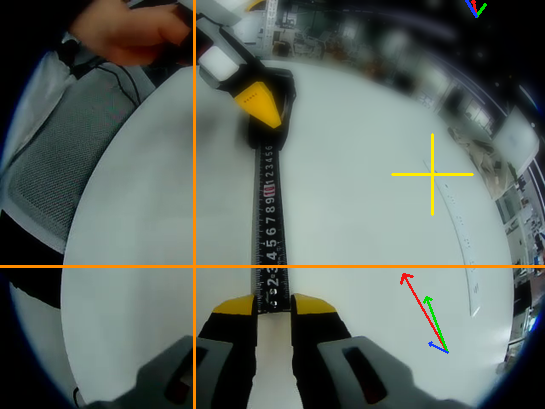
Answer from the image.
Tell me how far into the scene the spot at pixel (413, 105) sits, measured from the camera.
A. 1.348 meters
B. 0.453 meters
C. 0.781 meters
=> B. 0.453 meters
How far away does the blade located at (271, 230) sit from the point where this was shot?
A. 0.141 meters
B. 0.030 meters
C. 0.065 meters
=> A. 0.141 meters
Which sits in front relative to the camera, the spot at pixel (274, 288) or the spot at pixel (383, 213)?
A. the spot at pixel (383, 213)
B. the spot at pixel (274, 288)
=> B. the spot at pixel (274, 288)
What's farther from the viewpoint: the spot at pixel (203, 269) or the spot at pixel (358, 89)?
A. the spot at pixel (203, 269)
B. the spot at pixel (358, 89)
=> B. the spot at pixel (358, 89)
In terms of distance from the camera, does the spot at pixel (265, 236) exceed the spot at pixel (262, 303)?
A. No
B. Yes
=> B. Yes
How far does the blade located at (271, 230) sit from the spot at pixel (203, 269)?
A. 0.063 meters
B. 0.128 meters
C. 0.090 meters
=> A. 0.063 meters
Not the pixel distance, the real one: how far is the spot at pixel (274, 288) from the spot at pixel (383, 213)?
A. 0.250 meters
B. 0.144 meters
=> B. 0.144 meters
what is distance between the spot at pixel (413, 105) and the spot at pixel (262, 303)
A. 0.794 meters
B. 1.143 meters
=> A. 0.794 meters
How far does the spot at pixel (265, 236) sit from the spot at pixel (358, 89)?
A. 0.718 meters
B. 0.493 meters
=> B. 0.493 meters
